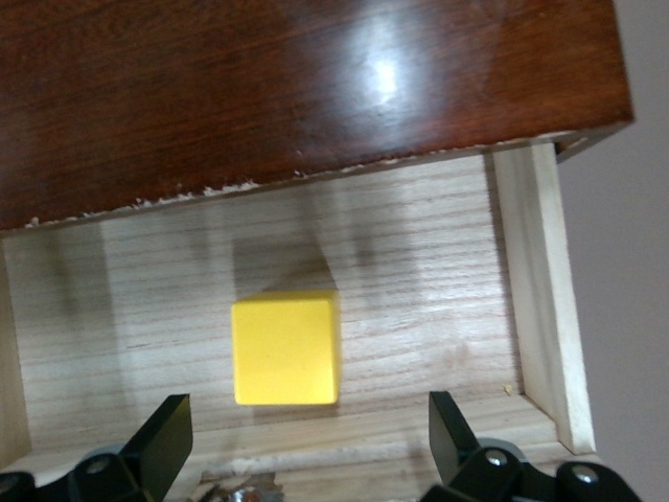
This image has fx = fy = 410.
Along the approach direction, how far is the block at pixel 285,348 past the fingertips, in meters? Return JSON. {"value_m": 0.028}
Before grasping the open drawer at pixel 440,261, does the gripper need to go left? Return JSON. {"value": false}
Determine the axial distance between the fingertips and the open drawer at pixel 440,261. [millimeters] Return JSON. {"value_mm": 75}
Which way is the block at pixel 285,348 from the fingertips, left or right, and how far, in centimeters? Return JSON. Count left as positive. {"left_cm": 1.3}
